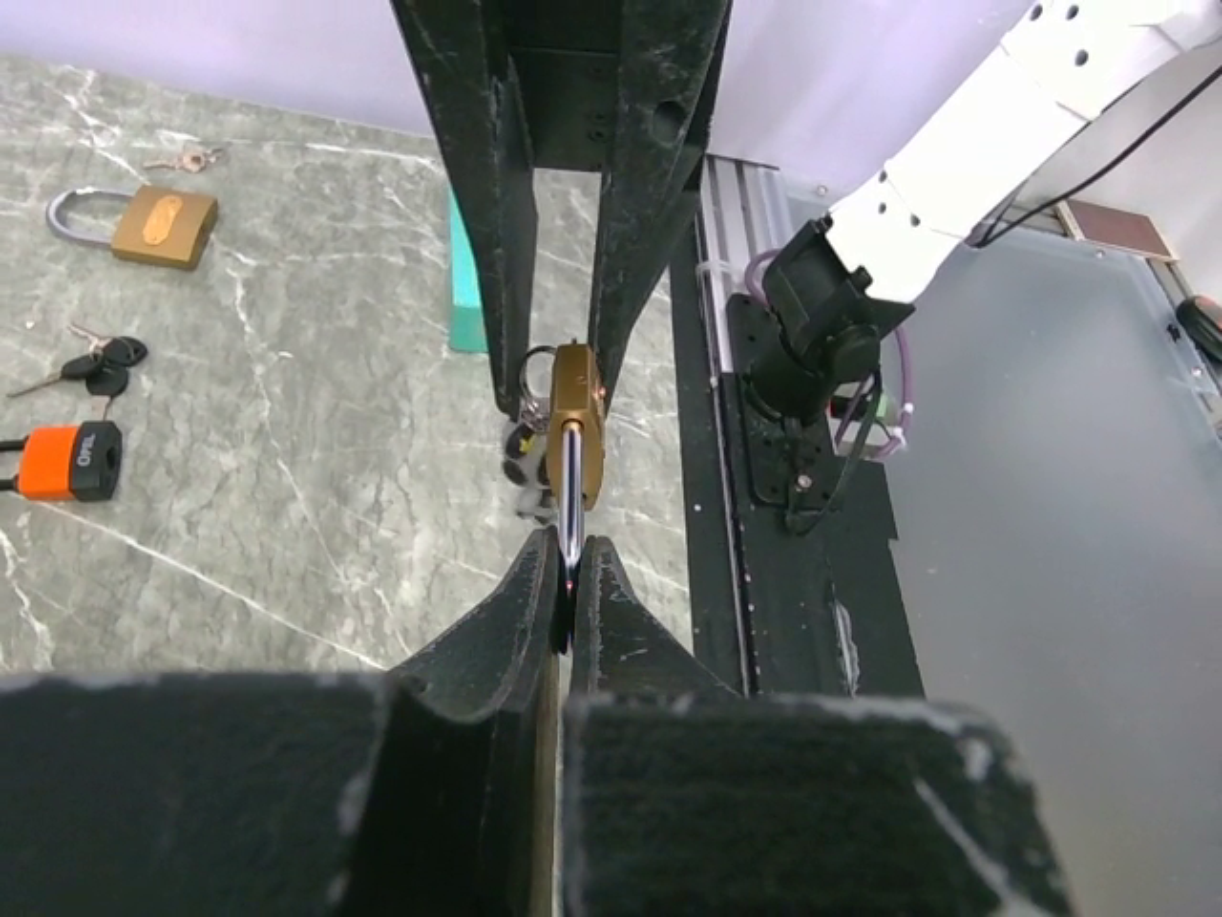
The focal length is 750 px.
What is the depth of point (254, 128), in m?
0.61
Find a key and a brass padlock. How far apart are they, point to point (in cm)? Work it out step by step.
Key: pixel (83, 367), depth ≈ 45.6 cm
Brass padlock: pixel (163, 228), depth ≈ 51.5 cm
Offset in the image plane ≈ 10.6 cm
Depth offset = 51.5 - 45.6 = 5.9 cm
Distance = √(offset in the image plane² + depth offset²) = √(10.6² + 5.9²) = 12.1 cm
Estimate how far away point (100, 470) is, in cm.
41.2
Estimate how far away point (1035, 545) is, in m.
0.57
